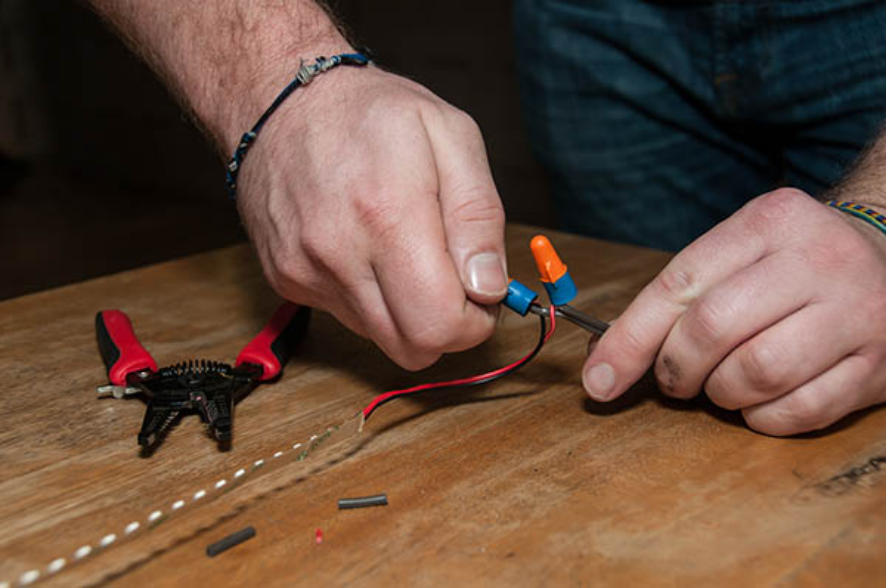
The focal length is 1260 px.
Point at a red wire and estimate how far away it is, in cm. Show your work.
Pixel: (462, 380)
Opposite edges: (363, 412), (555, 328)
Apparent size = sqrt((555 - 363)^2 + (412 - 328)^2) = 210 px
Physical size ≈ 8.2 cm
Depth = focal length * physical size / apparent size = 1260 * 8.2 / 210 = 49.2 cm
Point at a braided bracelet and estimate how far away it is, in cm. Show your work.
Pixel: (293, 86)
Opposite edges: (225, 180), (341, 53)
Apparent size = sqrt((341 - 225)^2 + (180 - 53)^2) = 172 px
Physical size ≈ 6.9 cm
Depth = focal length * physical size / apparent size = 1260 * 6.9 / 172 = 50.5 cm
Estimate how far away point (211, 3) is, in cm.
54.6
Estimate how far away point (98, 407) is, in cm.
50.5
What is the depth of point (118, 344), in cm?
53.7
